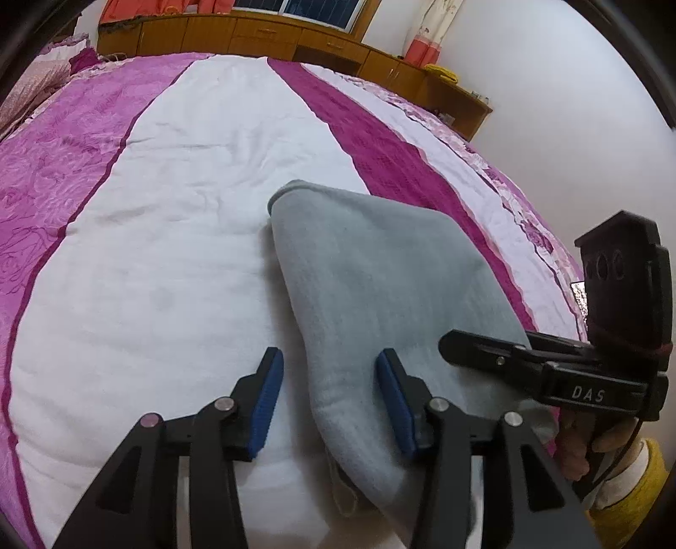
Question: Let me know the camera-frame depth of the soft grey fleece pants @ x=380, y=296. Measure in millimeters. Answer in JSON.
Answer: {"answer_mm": 125}

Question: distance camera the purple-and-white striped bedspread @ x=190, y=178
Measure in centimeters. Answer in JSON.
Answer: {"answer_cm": 19.0}

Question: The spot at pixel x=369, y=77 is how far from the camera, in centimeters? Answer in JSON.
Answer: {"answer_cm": 173.7}

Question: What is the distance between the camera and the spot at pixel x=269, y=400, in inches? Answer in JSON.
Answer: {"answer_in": 3.5}

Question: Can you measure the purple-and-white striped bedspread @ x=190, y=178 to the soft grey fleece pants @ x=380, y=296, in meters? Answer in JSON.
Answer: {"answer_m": 0.189}

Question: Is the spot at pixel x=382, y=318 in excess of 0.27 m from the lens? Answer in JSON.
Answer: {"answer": false}

